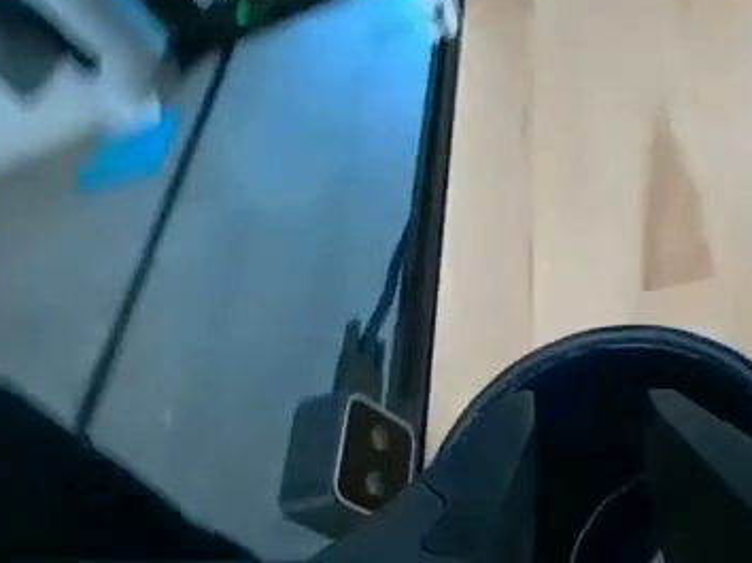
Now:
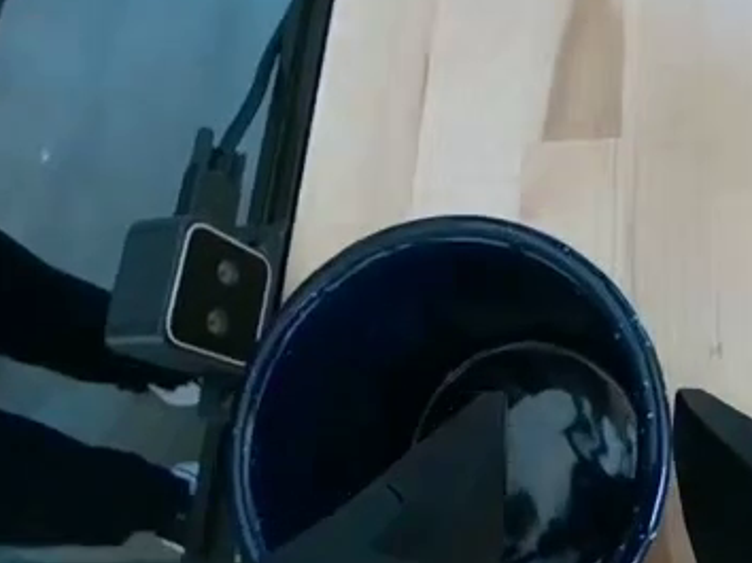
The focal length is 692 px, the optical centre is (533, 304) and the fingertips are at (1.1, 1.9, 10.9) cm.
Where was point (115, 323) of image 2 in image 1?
[291, 488]
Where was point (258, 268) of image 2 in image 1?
[402, 436]
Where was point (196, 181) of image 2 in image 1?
[349, 362]
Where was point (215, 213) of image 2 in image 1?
[366, 388]
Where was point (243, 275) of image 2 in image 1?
[391, 441]
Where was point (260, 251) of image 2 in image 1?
[403, 420]
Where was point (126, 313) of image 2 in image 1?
[301, 476]
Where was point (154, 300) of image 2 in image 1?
[323, 464]
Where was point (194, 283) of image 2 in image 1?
[353, 449]
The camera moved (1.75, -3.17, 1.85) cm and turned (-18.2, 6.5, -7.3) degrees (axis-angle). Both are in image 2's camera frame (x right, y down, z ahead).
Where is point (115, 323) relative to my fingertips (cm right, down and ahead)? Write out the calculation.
Same point in image 1: (291, 488)
Lens distortion: small
With the camera's turn undone = (291, 488) rotated by (18.2, -6.5, 7.3) degrees = (198, 230)
Parallax in y = 230 - 323 = -93 px
Pixels from centre = 230 - 304 = -74 px
Depth = (focal length * move down - pixels from centre * move ahead) / parallax = (692 * (-3.17) - (-74) * 1.85) / (-93) = (-2193.64 - (-136.9)) / (-93) = -2056.74 / (-93) = 22.1 cm
Right of the camera = (x - centre x) * depth / focal length = (115 - 533) * 22.1 / 692 = -13.3 cm
Down from the camera = (y - centre y) * depth / focal length = (323 - 304) * 22.1 / 692 = 0.6 cm
Offset = (right, down, depth) - fingertips = (-13.3, 0.6, 22.1) - (1.1, 1.9, 10.9) = (-14.4, -1.3, 11.2) cm
Between the fingers? no
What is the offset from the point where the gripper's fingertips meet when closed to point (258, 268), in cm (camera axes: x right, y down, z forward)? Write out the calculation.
Same point in image 1: (402, 436)
Lens distortion: small
With the camera's turn undone = (402, 436) rotated by (18.2, -6.5, 7.3) degrees = (317, 192)
Parallax in y = 192 - 268 = -76 px
Pixels from centre = 192 - 304 = -112 px
Depth = (focal length * move down - pixels from centre * move ahead) / parallax = (692 * (-3.17) - (-112) * 1.85) / (-76) = (-2193.64 - (-207.2)) / (-76) = -1986.44 / (-76) = 26.1 cm
Right of the camera = (x - centre x) * depth / focal length = (258 - 533) * 26.1 / 692 = -10.4 cm
Down from the camera = (y - centre y) * depth / focal length = (268 - 304) * 26.1 / 692 = -1.4 cm
Offset = (right, down, depth) - fingertips = (-10.4, -1.4, 26.1) - (1.1, 1.9, 10.9) = (-11.5, -3.3, 15.2) cm
Between the fingers? no
